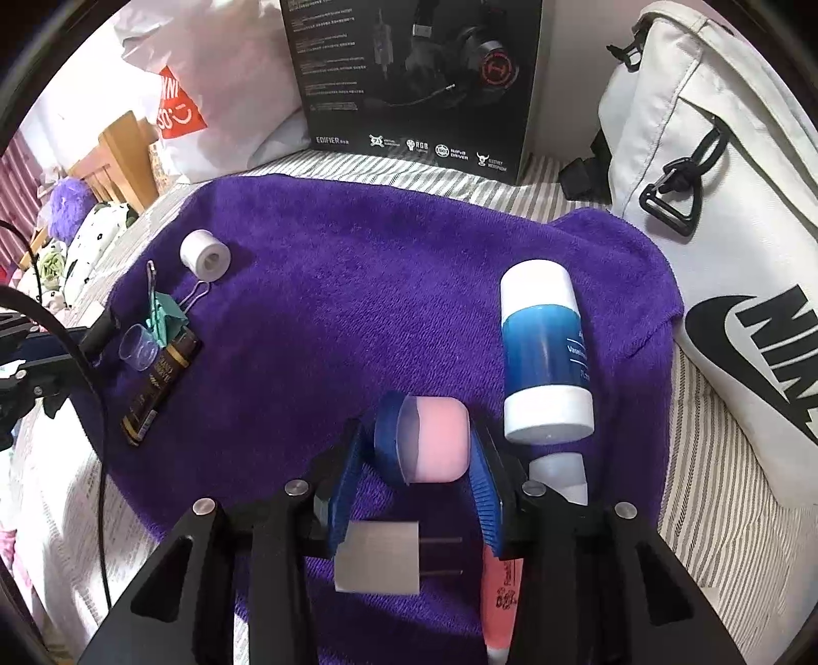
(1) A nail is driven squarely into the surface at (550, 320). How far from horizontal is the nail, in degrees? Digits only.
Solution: 89
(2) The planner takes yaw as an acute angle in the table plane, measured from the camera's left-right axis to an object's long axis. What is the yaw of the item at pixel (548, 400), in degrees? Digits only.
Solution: 84
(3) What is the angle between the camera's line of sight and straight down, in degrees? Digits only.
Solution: 31
